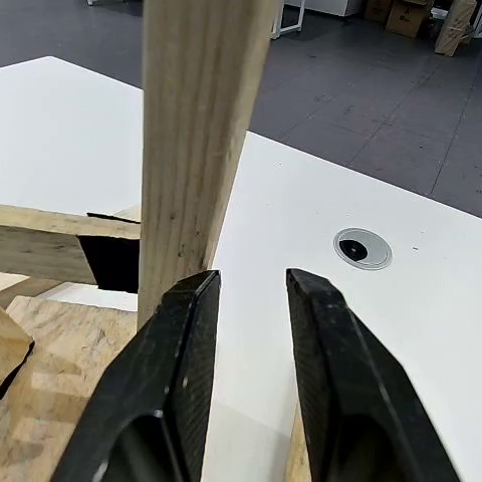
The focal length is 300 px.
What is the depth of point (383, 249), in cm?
31.2
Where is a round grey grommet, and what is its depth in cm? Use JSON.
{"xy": [360, 249], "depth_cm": 31.0}
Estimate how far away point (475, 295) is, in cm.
28.1
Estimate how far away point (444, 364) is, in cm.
23.6
